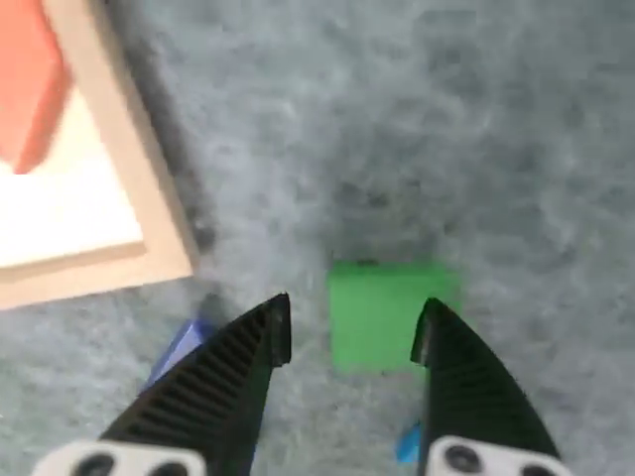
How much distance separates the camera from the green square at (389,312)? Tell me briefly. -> 12.9 cm or so.
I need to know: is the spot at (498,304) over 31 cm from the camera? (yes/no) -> no
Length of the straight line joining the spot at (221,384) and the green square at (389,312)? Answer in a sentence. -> That's roughly 5.6 cm.
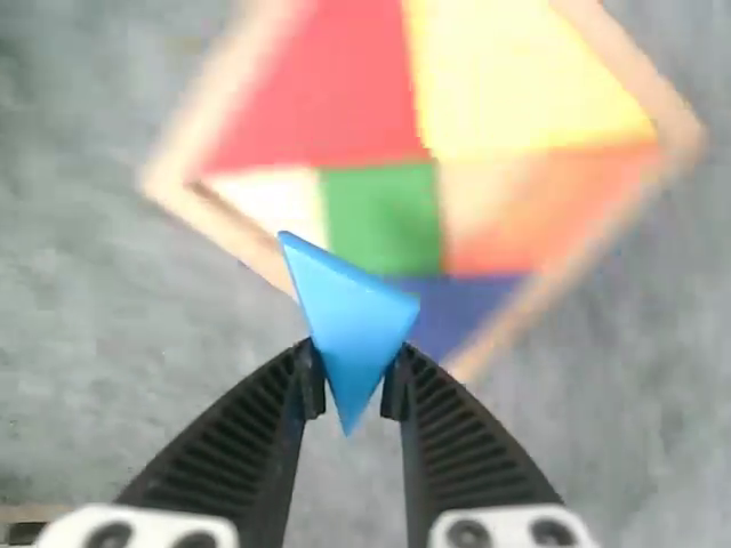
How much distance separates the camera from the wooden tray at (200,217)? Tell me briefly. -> 15.8 cm or so.
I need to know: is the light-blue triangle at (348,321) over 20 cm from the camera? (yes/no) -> no
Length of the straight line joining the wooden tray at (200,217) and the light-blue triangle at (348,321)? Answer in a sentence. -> That's roughly 6.8 cm.
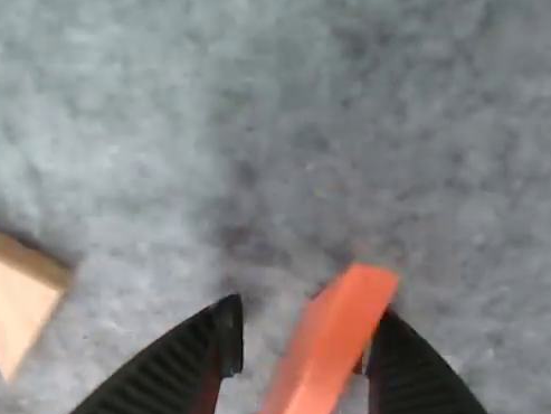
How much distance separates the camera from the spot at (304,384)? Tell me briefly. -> 10.3 cm or so.
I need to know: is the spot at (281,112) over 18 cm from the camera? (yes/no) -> no
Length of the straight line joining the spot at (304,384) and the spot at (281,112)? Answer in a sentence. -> That's roughly 5.5 cm.
